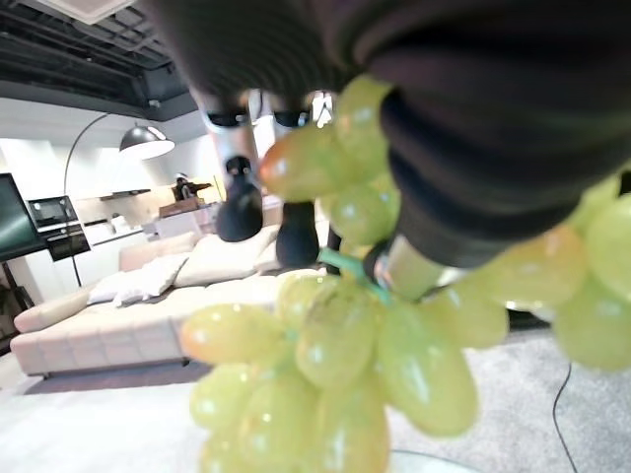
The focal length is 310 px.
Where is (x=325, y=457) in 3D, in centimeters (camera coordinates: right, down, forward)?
(0.1, 6.0, 8.9)

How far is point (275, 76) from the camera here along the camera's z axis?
75 mm

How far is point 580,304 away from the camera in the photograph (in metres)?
0.083

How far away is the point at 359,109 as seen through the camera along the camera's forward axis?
73 millimetres

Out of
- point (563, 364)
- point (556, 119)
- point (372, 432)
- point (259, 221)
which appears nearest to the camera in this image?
point (556, 119)

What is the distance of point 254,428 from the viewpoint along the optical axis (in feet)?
0.310

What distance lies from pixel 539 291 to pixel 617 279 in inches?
0.72

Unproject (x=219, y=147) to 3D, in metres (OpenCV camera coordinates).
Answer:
(-0.037, -0.039, 0.109)

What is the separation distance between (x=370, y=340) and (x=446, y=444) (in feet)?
3.548

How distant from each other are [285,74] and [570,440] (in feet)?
4.067

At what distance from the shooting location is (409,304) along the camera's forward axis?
0.101 m

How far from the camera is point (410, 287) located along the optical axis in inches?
3.52

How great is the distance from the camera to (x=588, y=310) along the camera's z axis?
81 mm

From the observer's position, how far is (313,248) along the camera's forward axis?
0.402 ft

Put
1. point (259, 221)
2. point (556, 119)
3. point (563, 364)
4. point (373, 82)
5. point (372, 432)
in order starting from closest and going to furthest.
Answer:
point (556, 119)
point (373, 82)
point (372, 432)
point (259, 221)
point (563, 364)

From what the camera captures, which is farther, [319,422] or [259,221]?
[259,221]

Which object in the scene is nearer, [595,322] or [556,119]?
[556,119]

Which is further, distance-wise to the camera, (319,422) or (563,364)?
(563,364)

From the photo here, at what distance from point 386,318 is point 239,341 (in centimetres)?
5.8

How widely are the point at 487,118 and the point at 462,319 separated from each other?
7.9 cm

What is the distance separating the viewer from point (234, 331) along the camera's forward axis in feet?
0.389

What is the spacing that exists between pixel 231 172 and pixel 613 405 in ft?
4.570

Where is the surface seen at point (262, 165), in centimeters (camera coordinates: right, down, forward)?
(-2.0, -2.9, 9.9)
